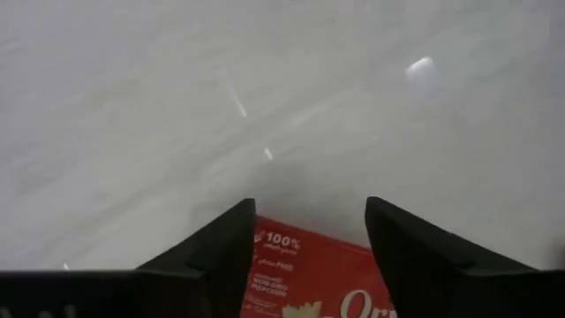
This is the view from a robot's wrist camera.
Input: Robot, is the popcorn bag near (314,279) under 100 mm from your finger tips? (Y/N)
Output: Y.
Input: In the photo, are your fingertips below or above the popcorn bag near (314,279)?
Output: Above.
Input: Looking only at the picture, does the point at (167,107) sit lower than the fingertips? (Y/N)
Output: N.
